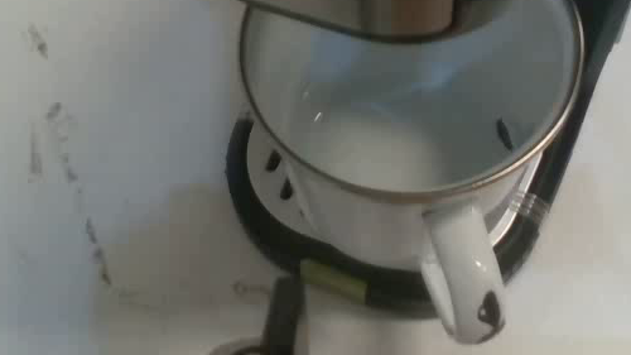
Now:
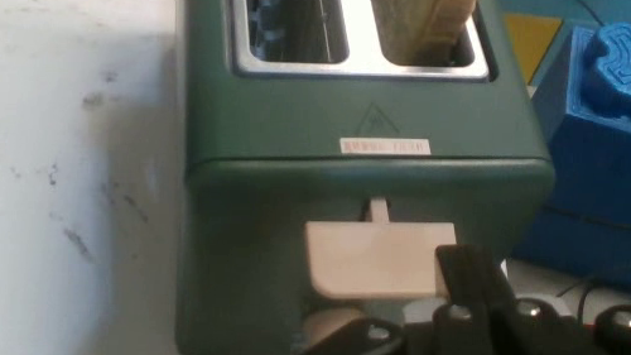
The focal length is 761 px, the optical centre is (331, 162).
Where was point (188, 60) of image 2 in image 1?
out of view
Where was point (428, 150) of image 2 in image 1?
out of view
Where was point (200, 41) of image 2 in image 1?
out of view
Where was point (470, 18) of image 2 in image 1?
out of view
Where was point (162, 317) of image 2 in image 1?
out of view
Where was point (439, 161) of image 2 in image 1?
out of view
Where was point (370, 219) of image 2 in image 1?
out of view
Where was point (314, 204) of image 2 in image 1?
out of view
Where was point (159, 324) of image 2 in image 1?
out of view
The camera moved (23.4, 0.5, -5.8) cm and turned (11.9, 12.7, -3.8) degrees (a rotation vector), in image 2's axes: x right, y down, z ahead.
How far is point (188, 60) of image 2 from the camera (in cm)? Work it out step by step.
Match in image 1: out of view, so can't triangulate
Depth ≈ 26.8 cm
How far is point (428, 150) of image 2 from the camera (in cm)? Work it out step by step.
Match in image 1: out of view, so can't triangulate
Depth ≈ 25.3 cm
